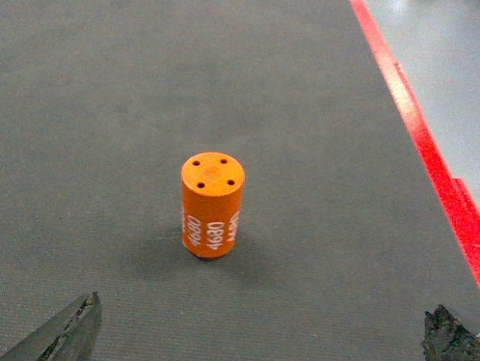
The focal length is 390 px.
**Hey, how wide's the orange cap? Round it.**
Close to 4 cm.

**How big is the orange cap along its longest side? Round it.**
I make the orange cap about 8 cm.

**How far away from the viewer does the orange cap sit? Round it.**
Approximately 26 cm.

